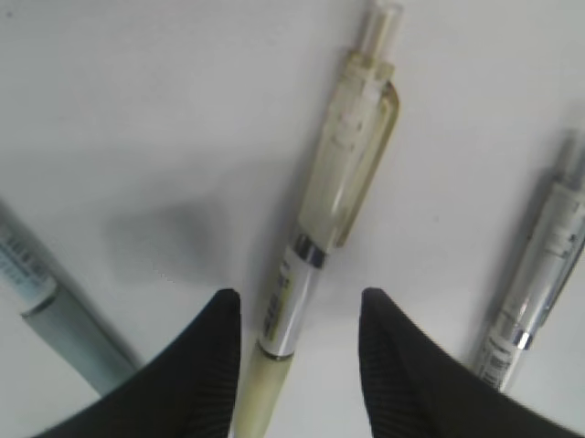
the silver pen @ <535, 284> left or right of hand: Right.
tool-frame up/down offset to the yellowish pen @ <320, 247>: Up 1 inch.
